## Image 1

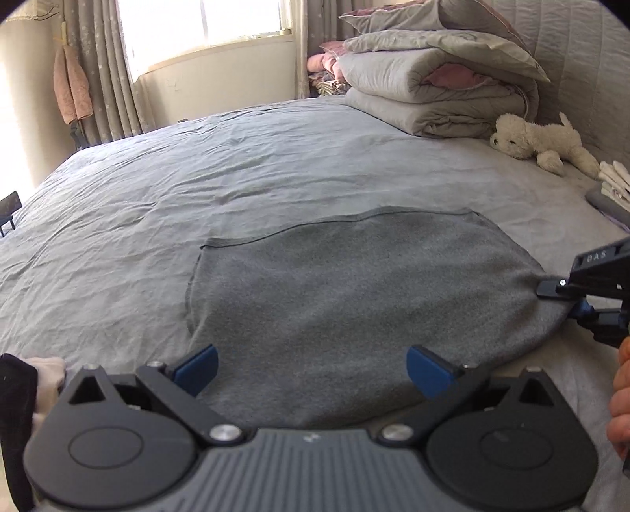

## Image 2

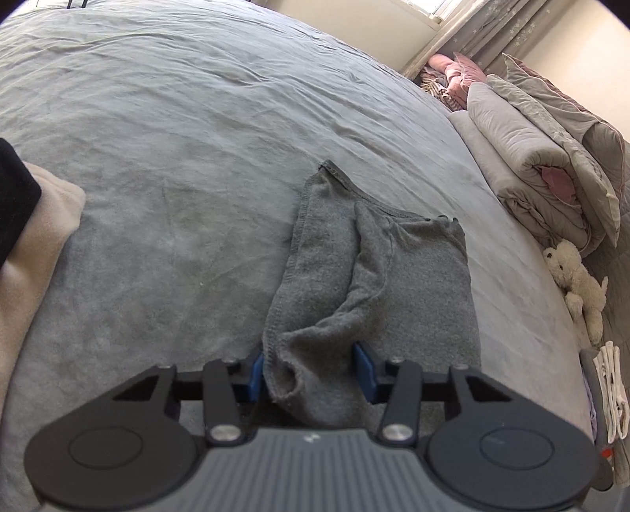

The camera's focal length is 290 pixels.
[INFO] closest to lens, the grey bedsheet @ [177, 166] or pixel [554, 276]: grey bedsheet @ [177, 166]
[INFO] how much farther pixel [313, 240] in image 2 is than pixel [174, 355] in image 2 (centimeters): 7.2
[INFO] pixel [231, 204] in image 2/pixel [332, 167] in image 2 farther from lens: pixel [332, 167] in image 2
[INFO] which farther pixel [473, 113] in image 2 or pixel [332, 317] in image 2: pixel [473, 113] in image 2
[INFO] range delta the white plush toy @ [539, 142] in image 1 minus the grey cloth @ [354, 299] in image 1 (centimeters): 24.0
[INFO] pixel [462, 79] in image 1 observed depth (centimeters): 56.2
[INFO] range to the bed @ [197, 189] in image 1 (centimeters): 49.7
